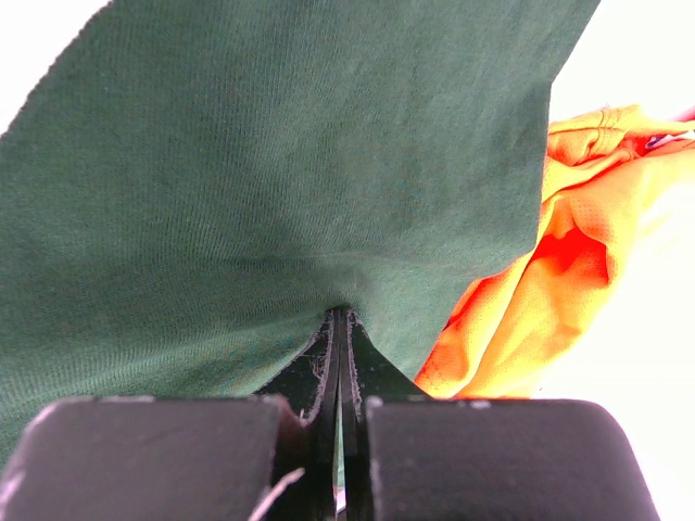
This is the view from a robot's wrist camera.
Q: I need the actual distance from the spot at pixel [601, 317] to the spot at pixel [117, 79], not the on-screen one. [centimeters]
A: around 19.2 centimeters
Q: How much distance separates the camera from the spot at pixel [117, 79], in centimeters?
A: around 7.2 centimeters
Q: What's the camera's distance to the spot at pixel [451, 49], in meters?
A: around 0.109 meters
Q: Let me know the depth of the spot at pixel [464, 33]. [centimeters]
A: around 10.9 centimeters
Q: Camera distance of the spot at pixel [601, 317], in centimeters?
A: around 18.1 centimeters
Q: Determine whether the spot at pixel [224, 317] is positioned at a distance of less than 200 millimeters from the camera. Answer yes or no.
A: yes
